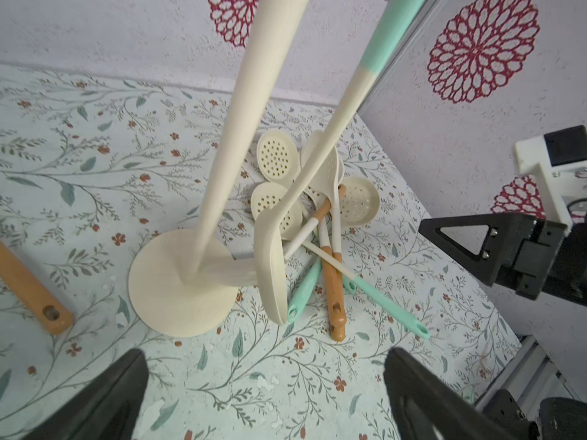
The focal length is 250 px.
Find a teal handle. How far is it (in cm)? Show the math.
Position in the image: (303, 292)
Edge pixels: (288, 322), (319, 258)
Span in the image = sqrt((319 - 288)^2 + (322 - 258)^2) = 71 px
Actual span ≈ 11.1 cm
Distance = focal length * actual span / span in the image = 250 * 11.1 / 71 = 39.1 cm
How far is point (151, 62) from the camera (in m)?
0.51
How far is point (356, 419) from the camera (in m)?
0.33
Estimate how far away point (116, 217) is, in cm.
34.2
